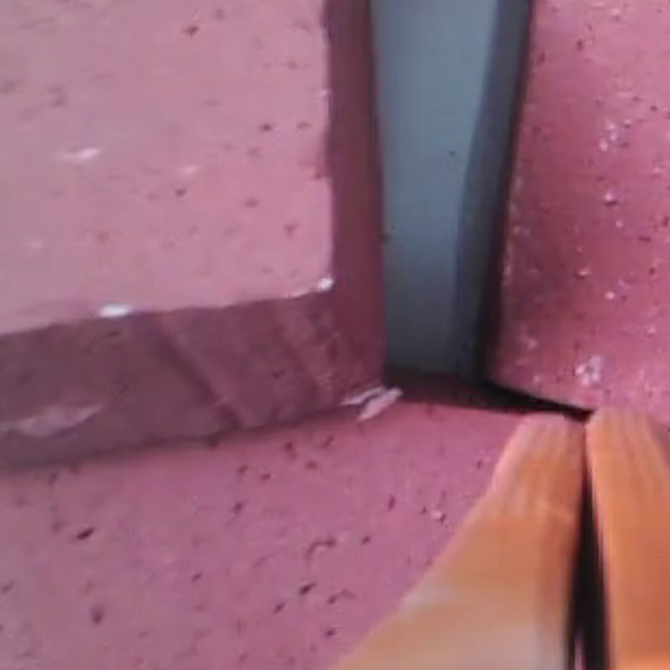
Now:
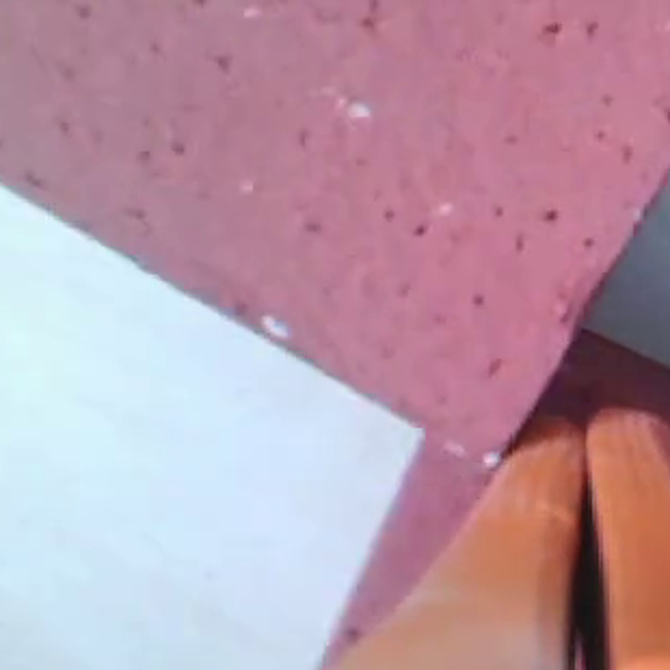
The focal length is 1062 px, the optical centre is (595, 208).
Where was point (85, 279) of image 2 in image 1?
out of view
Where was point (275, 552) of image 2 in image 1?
out of view
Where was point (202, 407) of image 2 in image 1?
out of view
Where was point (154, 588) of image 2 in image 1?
out of view
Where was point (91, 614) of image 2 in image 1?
out of view
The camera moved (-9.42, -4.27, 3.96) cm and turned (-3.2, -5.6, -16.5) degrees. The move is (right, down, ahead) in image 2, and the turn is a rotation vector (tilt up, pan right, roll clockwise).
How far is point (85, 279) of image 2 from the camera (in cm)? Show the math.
Match in image 1: out of view, so can't triangulate
Estimated depth ≈ 20.0 cm
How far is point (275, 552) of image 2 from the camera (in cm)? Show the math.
Match in image 1: out of view, so can't triangulate
Estimated depth ≈ 20.4 cm
